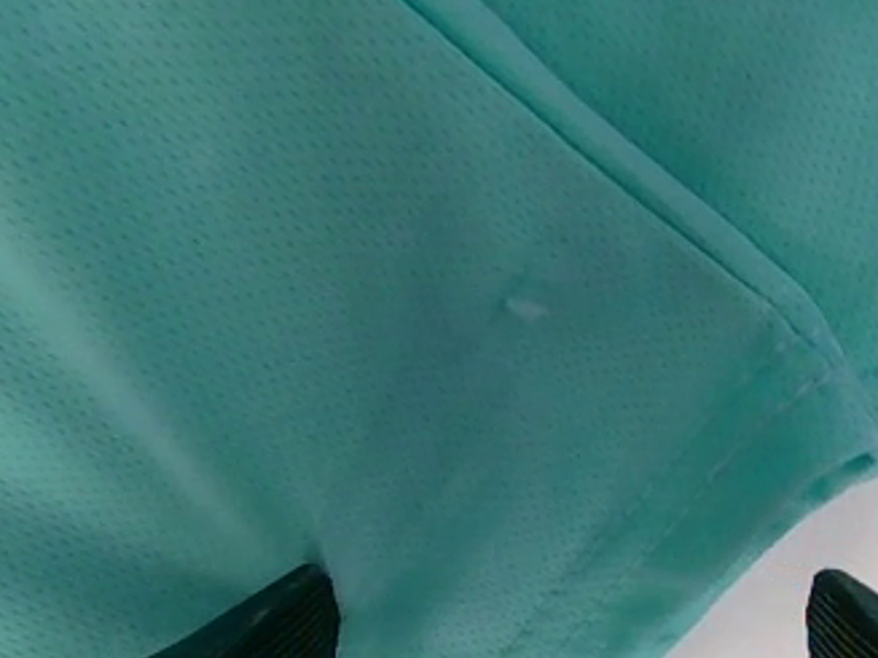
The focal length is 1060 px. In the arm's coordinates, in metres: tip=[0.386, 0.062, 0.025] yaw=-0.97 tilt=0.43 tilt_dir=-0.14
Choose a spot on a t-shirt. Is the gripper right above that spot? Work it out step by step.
T-shirt: pixel (527, 347)
Going straight down, the gripper lands at: (560, 570)
Gap right in the picture ≈ -0.003 m
Gap up in the picture ≈ 0.033 m
Picture right, in the arm's axes = (cos(yaw), sin(yaw)) = (cos(-0.97), sin(-0.97)) = (0.565, -0.825)
Picture up, in the arm's axes = (-sin(yaw), cos(yaw)) = (0.825, 0.565)
Move = gap right × picture right + gap up × picture up = -0.003 × (0.565, -0.825) + 0.033 × (0.825, 0.565) = (0.026, 0.021) m
Goal = tip + move = (0.386, 0.062) + (0.026, 0.021) = (0.412, 0.083) m
Length of the move = √(0.026² + 0.021²) = 0.033 m
Lined up (within 0.02 m)? 0.033 ≥ 0.02, so no
